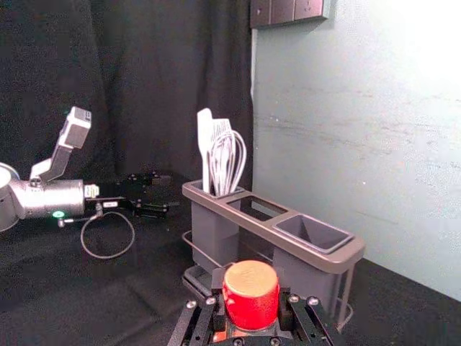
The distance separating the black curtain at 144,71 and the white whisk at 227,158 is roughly twenty-four inches.
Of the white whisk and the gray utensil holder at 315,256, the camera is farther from the white whisk.
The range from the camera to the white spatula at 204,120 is sixteen inches.
